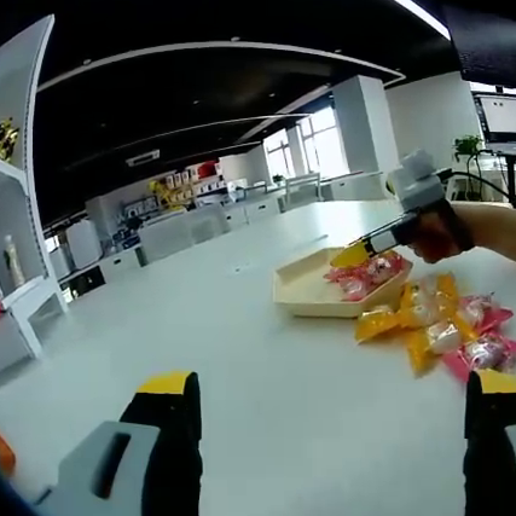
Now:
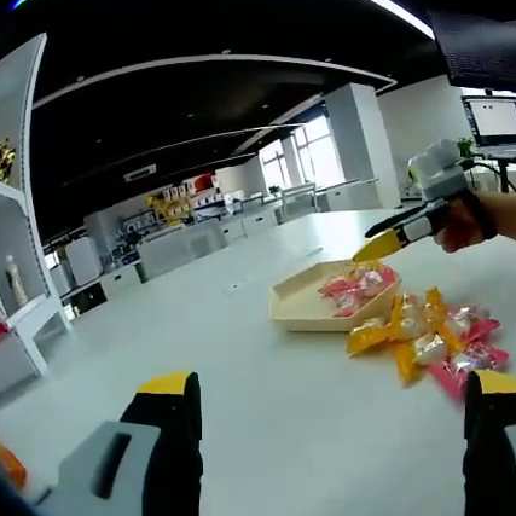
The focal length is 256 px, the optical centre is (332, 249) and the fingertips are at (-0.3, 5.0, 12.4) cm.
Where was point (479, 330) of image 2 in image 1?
[492, 320]
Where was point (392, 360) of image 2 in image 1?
[401, 348]
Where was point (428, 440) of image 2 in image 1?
[436, 432]
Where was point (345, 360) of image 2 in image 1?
[353, 346]
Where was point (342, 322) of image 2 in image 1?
[350, 306]
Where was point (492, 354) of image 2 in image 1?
[506, 344]
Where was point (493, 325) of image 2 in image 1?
[507, 315]
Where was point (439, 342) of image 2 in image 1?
[452, 331]
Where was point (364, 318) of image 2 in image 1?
[372, 304]
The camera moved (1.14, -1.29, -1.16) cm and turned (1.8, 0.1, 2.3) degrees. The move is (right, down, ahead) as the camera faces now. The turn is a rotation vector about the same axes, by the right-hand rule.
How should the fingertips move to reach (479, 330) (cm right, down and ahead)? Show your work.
Same point in image 1: (492, 320)
Lens distortion: too large to triangulate
Estimated depth ≈ 22.4 cm
Right of the camera ≈ 15.2 cm
Down from the camera ≈ 8.5 cm
Offset = (right, down, depth) − fingertips = (15.2, 8.5, 22.4) − (-0.3, 5.0, 12.4) = (15.5, 3.5, 10.0) cm
Would the fingertips close on that exact spot? no
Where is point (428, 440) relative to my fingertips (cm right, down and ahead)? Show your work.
Same point in image 1: (436, 432)
Lens distortion: too large to triangulate
Estimated depth ≈ 14.4 cm
Right of the camera ≈ 7.3 cm
Down from the camera ≈ 14.6 cm
Offset = (right, down, depth) − fingertips = (7.3, 14.6, 14.4) − (-0.3, 5.0, 12.4) = (7.6, 9.6, 2.0) cm
Would the fingertips close on that exact spot? no
